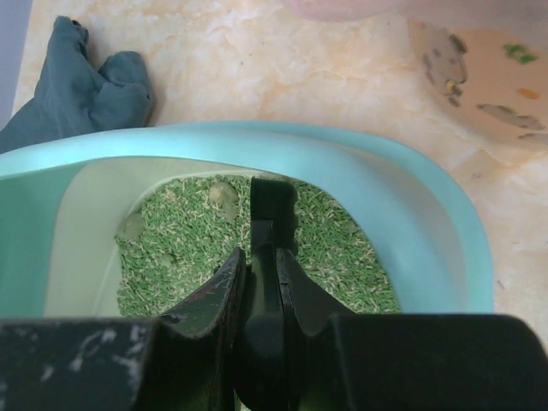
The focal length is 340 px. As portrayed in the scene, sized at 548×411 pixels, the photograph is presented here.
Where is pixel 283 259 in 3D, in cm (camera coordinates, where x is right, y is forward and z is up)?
(0.4, 12.5, -1.9)

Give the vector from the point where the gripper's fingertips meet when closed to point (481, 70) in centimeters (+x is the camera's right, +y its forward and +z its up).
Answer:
(10.1, 0.7, 8.5)

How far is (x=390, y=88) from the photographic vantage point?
0.912 ft

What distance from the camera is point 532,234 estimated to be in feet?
0.782

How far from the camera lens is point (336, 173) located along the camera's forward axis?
0.407ft

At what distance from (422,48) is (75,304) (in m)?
0.342

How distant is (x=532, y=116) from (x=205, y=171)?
24.0 cm

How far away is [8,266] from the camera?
23.2 cm

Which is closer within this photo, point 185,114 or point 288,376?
point 288,376

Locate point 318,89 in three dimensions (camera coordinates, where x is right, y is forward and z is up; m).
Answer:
(0.040, 0.300, 0.106)

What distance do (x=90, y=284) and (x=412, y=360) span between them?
0.342 m

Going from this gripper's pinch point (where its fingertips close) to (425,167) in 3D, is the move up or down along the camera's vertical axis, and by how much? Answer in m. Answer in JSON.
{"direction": "up", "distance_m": 0.042}

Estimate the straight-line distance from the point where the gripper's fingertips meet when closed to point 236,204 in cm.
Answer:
15.5

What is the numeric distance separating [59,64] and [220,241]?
242 millimetres

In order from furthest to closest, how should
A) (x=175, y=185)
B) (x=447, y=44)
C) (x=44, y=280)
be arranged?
(x=175, y=185) > (x=44, y=280) > (x=447, y=44)

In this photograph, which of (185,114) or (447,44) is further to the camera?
(185,114)

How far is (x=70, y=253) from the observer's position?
11.43 inches

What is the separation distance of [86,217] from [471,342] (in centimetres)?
32.1

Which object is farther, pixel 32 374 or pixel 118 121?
pixel 118 121

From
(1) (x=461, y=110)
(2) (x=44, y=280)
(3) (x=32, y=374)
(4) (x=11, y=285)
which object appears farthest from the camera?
(2) (x=44, y=280)

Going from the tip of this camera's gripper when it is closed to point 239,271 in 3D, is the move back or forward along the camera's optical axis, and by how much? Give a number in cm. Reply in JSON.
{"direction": "back", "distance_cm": 3.5}

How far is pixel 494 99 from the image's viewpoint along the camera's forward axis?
0.172 m

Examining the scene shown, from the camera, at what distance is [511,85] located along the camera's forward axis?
0.490ft

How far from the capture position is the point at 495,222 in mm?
247

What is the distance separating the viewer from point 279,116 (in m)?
0.312

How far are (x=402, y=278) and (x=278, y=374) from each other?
0.062 metres

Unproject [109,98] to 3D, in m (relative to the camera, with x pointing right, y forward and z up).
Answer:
(-0.161, 0.325, 0.108)
